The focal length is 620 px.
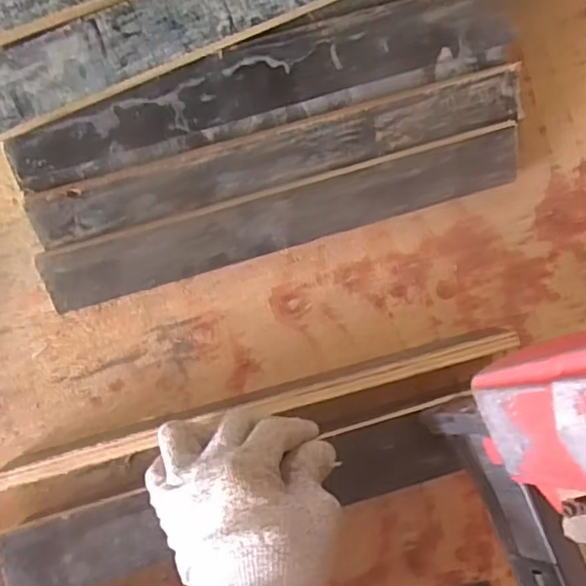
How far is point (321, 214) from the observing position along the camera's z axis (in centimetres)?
47.5

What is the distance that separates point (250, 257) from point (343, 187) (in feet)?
0.29

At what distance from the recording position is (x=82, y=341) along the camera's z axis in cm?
47.6

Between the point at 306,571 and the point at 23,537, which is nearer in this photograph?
the point at 306,571

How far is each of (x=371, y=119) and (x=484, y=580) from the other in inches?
13.93

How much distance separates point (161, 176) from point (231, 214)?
5.7 cm

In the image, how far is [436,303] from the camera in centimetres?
49.2

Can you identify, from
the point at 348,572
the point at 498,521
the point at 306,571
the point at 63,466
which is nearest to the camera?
the point at 306,571

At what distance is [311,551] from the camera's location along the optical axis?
34.4 centimetres

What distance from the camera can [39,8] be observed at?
39.7 centimetres

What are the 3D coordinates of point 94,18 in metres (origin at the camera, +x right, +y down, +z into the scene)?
(-0.127, -0.175, 0.398)

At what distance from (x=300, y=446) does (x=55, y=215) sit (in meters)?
0.23

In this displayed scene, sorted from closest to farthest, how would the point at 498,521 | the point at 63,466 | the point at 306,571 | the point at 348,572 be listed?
the point at 306,571, the point at 498,521, the point at 63,466, the point at 348,572

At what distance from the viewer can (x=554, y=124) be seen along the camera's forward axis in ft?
1.67

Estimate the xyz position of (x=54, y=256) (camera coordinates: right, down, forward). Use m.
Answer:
(-0.171, -0.026, 0.446)

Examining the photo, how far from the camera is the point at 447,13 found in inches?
17.36

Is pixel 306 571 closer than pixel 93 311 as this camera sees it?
Yes

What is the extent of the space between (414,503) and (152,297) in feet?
0.84

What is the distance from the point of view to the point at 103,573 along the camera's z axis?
0.40 m

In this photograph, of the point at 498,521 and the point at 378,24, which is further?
the point at 378,24

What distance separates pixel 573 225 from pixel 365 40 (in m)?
0.23

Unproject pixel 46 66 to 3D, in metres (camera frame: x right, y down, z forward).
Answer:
(-0.157, -0.145, 0.397)

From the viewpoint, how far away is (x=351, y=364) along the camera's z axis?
19.06 inches
